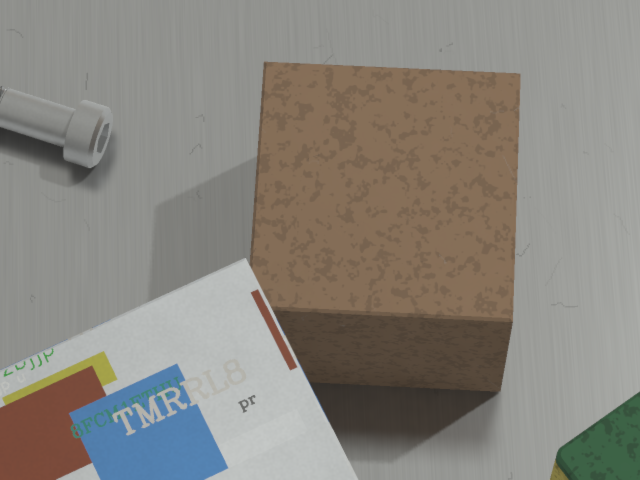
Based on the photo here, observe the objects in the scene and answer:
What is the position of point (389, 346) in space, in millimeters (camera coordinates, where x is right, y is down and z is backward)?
(19, 29, -699)

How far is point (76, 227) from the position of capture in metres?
0.752

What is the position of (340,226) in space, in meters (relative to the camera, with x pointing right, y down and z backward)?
(0.005, -0.004, -0.684)

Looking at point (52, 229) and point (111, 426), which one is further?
point (52, 229)

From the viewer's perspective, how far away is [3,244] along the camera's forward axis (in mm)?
750

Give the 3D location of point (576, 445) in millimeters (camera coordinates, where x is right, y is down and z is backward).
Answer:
(68, 55, -688)

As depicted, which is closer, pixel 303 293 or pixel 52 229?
pixel 303 293

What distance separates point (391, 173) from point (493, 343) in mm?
53

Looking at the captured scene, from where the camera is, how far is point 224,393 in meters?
0.558

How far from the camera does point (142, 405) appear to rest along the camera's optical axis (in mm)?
557

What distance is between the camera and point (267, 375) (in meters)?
0.559

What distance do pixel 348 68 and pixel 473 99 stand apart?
3.5 centimetres

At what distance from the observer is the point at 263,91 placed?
69.8cm

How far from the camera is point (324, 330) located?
690 millimetres

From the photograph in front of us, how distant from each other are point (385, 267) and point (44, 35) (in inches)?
6.04

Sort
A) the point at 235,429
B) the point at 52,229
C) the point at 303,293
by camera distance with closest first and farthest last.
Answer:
the point at 235,429, the point at 303,293, the point at 52,229

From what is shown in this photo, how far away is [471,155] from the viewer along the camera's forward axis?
0.691m

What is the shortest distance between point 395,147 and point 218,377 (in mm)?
149

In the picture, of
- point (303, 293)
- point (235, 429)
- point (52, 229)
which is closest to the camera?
point (235, 429)

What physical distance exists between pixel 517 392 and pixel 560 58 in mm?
105

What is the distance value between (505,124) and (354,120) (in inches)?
1.60

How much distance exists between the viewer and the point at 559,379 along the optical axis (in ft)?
2.407
